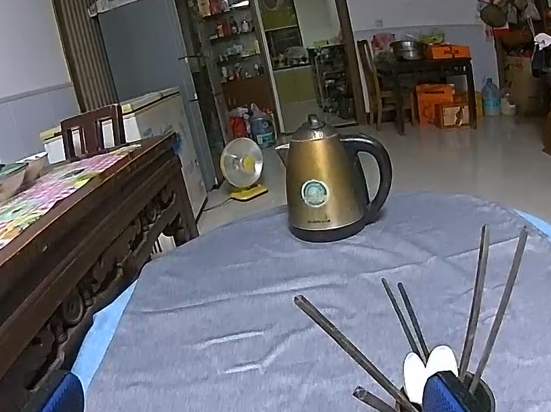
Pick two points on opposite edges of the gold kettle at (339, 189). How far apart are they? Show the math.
True span ≈ 21.8 cm
Endpoints: (328, 124), (347, 236)
Apparent span = √((347 - 328)² + (236 - 124)²) = 114 px
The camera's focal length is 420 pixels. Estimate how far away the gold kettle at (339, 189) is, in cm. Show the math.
Depth = focal length × true span / apparent span = 420 × 21.8 / 114 = 80.3 cm
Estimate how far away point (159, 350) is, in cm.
59.7
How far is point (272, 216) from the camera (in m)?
0.962
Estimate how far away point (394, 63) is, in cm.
375.5
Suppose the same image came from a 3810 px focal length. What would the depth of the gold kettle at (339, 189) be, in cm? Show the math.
Depth = focal length × true span / apparent span = 3810 × 21.8 / 114 = 728.6 cm
